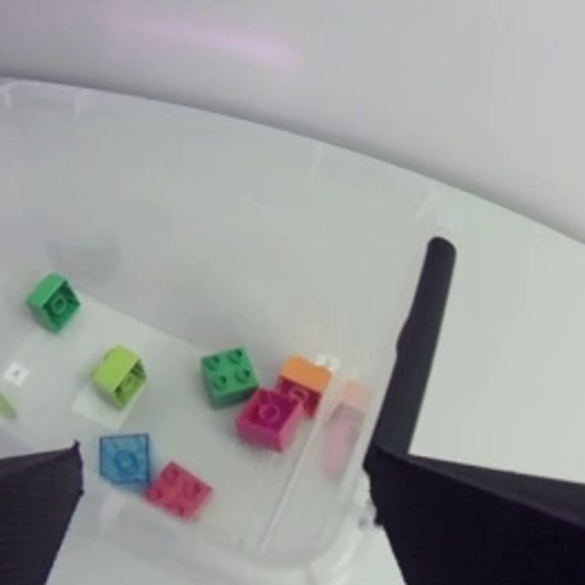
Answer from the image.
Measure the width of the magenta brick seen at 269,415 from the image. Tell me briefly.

My estimate is 0.037 metres.

